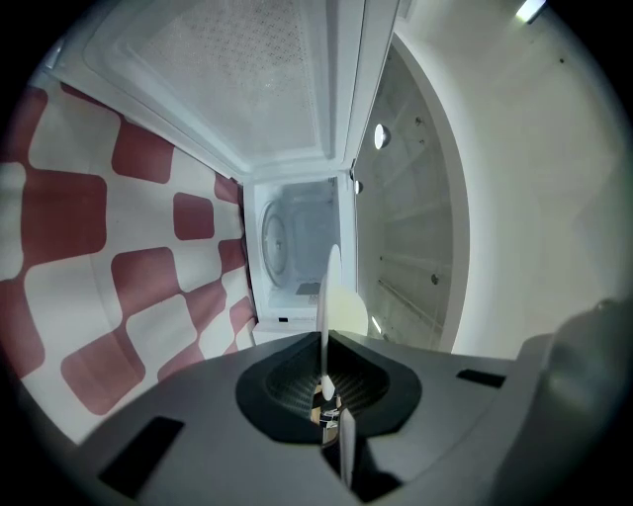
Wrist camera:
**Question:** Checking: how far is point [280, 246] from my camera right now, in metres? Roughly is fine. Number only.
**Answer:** 0.45

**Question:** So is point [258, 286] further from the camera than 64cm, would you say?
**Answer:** no

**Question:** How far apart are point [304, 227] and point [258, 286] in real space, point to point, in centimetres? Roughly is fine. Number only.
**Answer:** 29

